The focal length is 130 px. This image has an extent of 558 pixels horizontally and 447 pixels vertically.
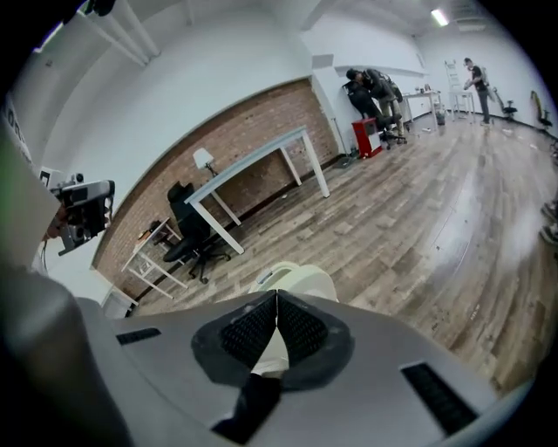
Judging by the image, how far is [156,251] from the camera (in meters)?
1.759

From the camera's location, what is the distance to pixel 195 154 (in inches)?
48.13

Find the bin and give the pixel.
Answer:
(301,278)

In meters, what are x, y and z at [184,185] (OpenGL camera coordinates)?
(-1.267, 0.562, -1.544)

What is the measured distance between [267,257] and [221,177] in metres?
0.772

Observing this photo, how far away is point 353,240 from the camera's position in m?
0.834

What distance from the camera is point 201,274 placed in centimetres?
127.7

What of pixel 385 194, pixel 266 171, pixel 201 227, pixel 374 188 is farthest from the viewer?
pixel 266 171

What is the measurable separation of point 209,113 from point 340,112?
71.08 inches

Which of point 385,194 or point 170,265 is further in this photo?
point 170,265

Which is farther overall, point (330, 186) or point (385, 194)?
point (330, 186)

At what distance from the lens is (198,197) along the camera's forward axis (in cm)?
98.9

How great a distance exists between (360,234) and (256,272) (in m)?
0.850

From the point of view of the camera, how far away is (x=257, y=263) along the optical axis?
3.752 feet

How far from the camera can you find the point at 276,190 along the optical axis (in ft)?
6.464

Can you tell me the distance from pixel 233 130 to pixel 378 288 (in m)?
2.101

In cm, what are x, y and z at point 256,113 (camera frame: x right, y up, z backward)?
(-27.1, 148.6, -142.2)

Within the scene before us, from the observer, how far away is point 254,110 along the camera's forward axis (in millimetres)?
1390
